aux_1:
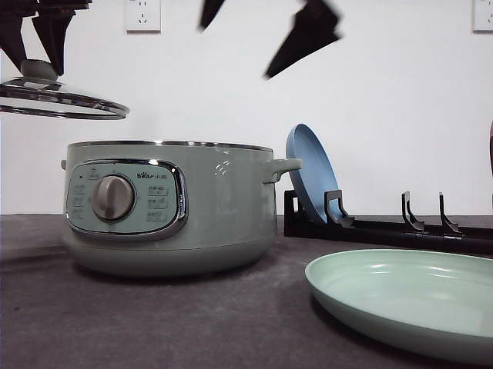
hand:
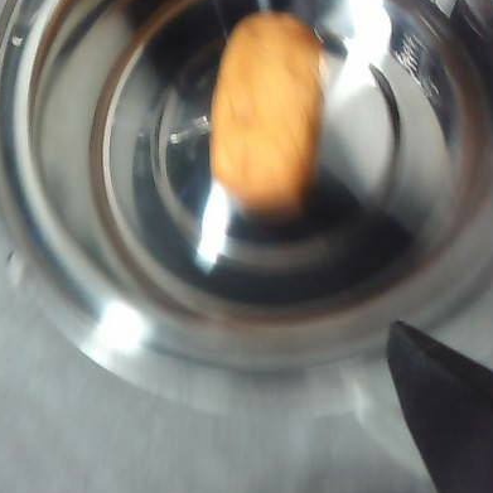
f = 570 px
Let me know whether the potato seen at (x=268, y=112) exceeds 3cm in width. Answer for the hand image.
yep
